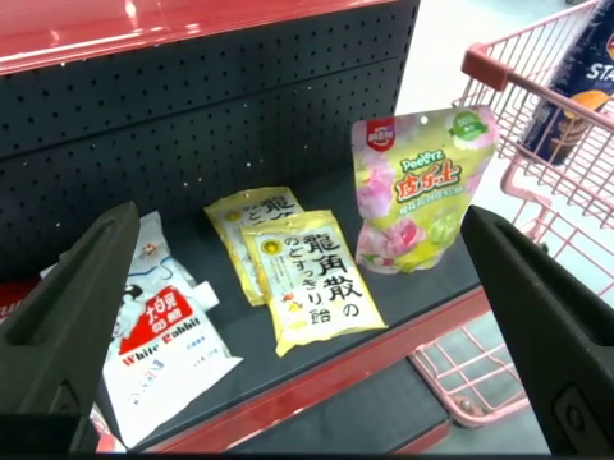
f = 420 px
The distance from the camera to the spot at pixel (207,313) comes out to 49.3 cm.
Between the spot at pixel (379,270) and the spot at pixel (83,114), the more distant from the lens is the spot at pixel (379,270).
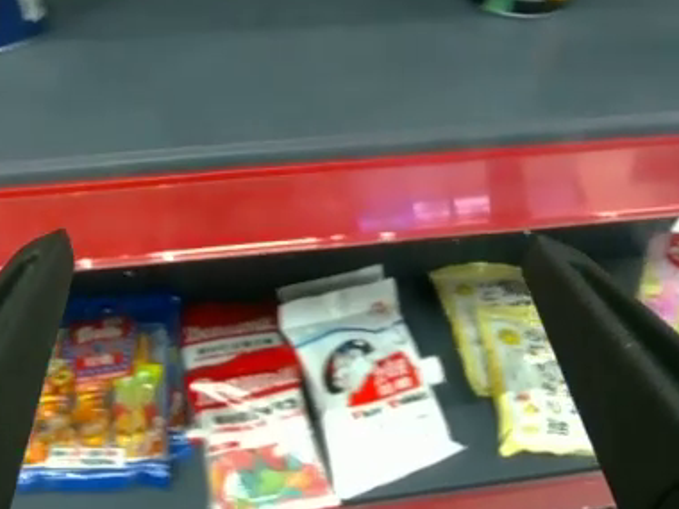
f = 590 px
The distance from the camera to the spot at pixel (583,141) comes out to 29.5 cm.
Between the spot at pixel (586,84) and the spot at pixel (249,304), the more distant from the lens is the spot at pixel (249,304).
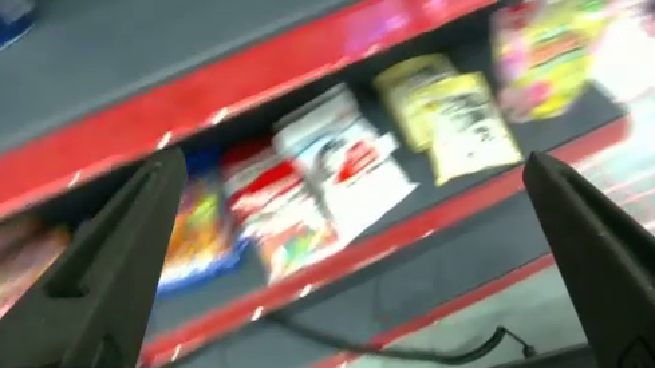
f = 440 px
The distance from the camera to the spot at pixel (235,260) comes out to 67.1 cm.
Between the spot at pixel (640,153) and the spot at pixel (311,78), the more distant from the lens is the spot at pixel (640,153).
